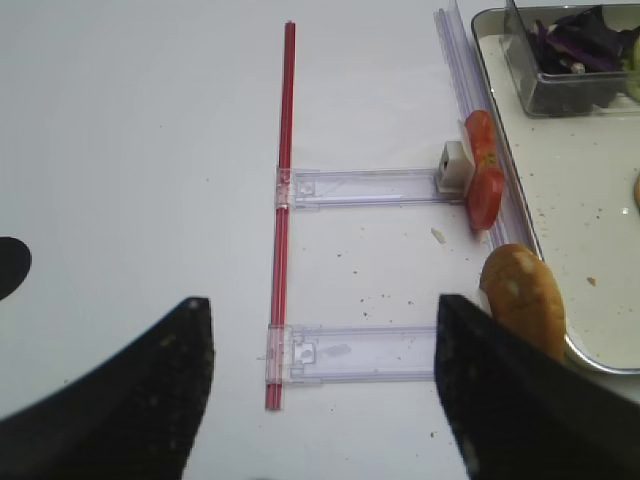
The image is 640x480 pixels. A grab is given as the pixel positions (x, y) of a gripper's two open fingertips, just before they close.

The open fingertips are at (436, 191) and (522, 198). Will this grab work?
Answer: Yes

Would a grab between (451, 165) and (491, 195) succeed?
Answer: No

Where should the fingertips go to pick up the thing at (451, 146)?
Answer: [[422, 176], [510, 173]]

